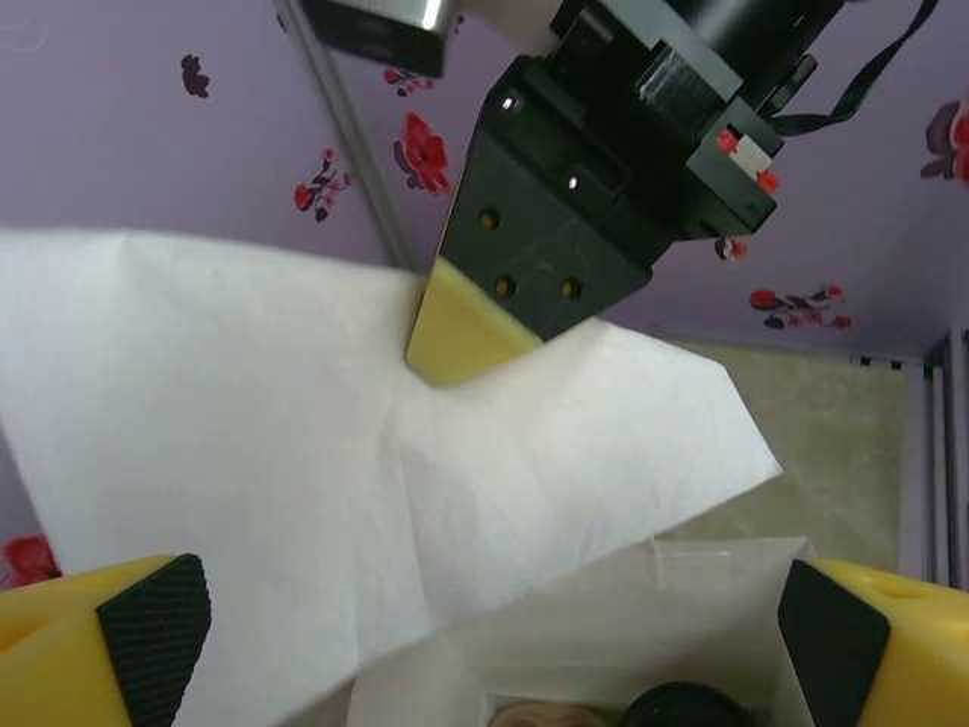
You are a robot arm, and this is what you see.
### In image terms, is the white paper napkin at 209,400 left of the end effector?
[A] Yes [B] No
[A] Yes

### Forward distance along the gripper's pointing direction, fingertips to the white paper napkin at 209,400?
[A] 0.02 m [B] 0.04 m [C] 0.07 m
[C] 0.07 m

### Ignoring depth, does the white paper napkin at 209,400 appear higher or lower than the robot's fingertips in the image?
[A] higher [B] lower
[A] higher

